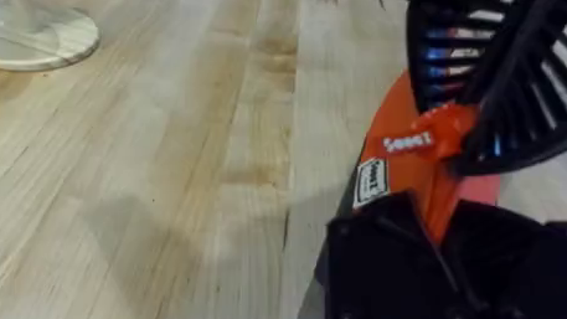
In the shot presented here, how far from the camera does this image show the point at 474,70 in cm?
15.2

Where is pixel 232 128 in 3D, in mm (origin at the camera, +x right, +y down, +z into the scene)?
(-38, -23, 347)

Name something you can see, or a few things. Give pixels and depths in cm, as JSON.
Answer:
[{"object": "small white label", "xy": [372, 181], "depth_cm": 21.2}]

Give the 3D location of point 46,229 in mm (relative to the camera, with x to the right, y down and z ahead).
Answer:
(-130, 38, 259)

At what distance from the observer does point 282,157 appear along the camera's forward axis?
33.0cm

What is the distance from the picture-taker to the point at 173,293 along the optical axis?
239mm

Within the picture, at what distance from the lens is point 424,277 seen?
0.436 ft

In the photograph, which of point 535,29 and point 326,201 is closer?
point 535,29

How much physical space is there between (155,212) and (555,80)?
8.80 inches

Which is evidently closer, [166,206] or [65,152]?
[166,206]

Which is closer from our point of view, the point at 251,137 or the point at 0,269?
the point at 0,269

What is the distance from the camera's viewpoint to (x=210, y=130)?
34.1 cm

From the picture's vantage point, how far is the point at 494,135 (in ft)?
0.49

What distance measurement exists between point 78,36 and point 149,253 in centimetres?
23.2

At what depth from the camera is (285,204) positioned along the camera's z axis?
0.971 feet

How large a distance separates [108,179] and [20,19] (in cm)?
18.3

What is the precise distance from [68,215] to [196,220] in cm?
7.1

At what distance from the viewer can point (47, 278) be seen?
0.24 meters
